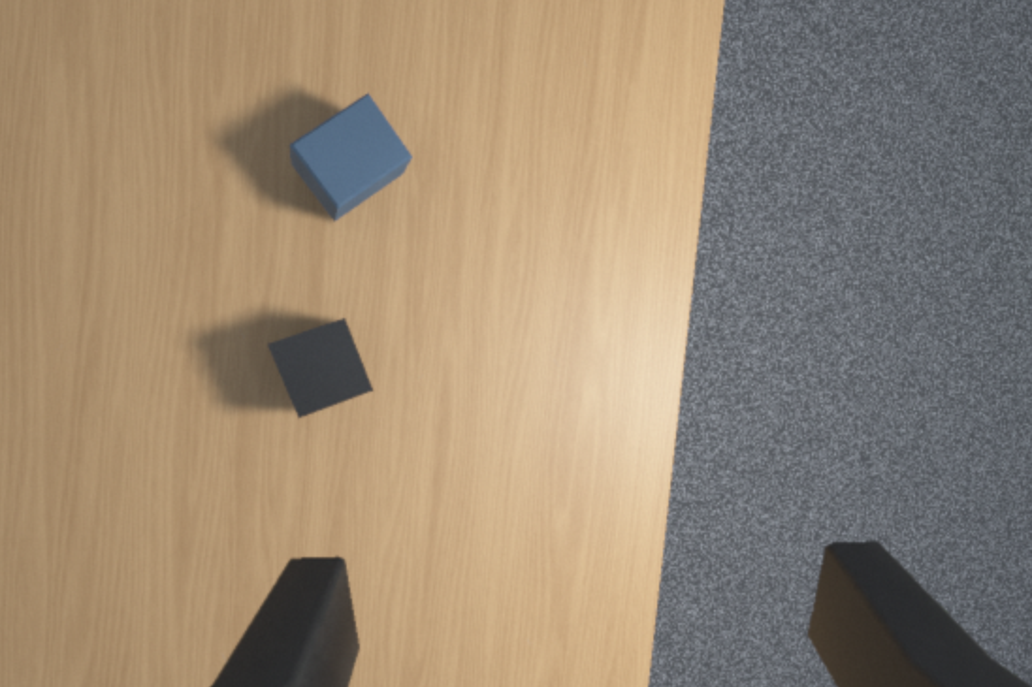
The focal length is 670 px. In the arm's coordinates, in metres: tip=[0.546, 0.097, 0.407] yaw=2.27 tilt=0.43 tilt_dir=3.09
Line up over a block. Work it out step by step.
Block: at (321, 367)
Going straight down, the gripper lands at: (381, 411)
Error right in the picture ≈ -0.035 m
Error up in the picture ≈ 0.031 m
Picture right, in the arm's axes = (cos(yaw), sin(yaw)) = (cos(2.27), sin(2.27)) = (-0.644, 0.765)
Picture up, in the arm's axes = (-sin(yaw), cos(yaw)) = (-0.765, -0.644)
Move = error right × picture right + error up × picture up = -0.035 × (-0.644, 0.765) + 0.031 × (-0.765, -0.644) = (-0.001, -0.047) m
Target = tip + move = (0.546, 0.097) + (-0.001, -0.047) = (0.545, 0.050) m
Length of the move = √((-0.001)² + (-0.047)²) = 0.047 m
Already lined up (within 0.02 m)? 0.047 ≥ 0.02, so no
